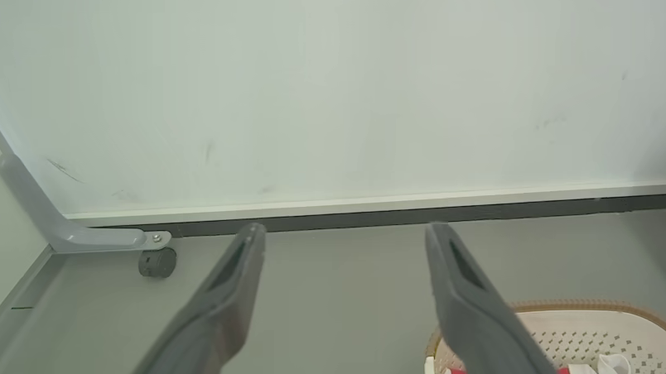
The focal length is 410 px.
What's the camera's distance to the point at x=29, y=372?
56.5 cm, roughly.
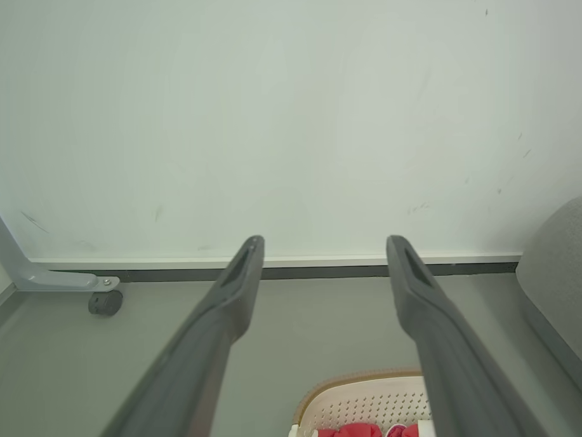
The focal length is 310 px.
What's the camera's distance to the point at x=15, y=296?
67.3 cm, roughly.
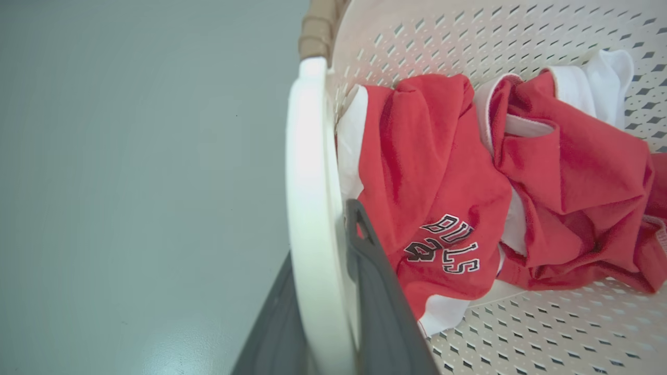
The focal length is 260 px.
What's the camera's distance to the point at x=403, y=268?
16.7 cm, roughly.
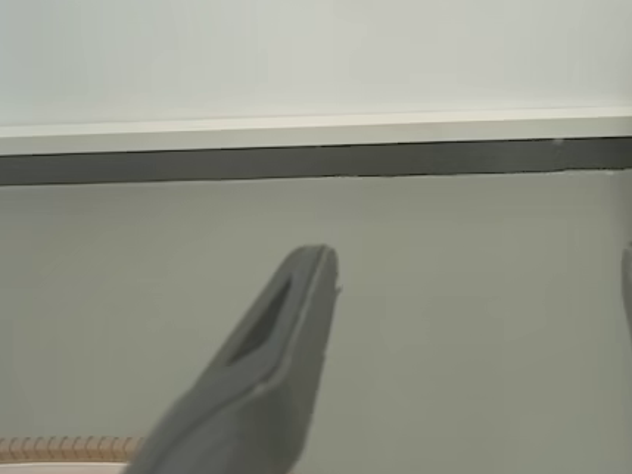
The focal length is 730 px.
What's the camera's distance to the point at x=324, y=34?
59.2 cm, roughly.
